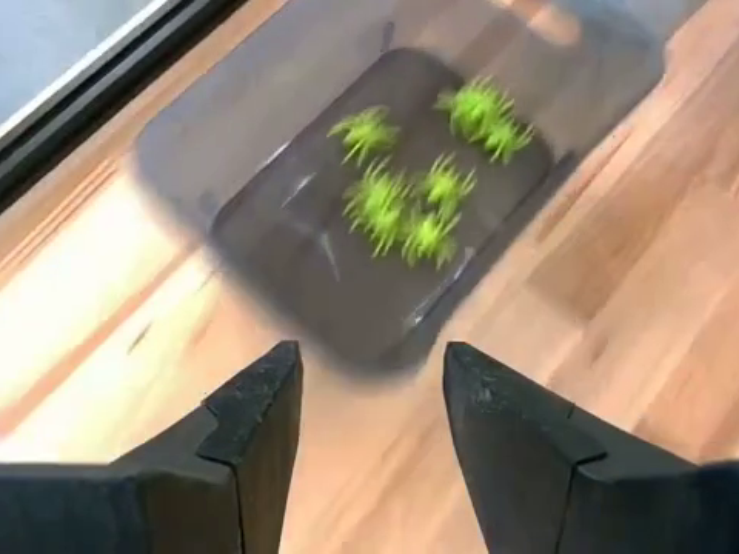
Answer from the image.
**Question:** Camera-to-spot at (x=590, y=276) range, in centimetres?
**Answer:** 27.2

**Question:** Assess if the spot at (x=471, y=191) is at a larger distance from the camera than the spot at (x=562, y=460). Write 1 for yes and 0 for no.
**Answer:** 1

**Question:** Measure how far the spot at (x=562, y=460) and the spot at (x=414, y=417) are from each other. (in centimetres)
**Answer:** 18.7

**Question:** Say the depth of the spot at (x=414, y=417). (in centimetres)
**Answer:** 24.5

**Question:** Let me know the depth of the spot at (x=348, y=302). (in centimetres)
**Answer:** 25.8

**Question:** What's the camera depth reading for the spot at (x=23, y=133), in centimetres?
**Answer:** 25.6

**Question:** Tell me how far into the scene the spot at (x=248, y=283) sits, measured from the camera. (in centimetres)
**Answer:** 25.7

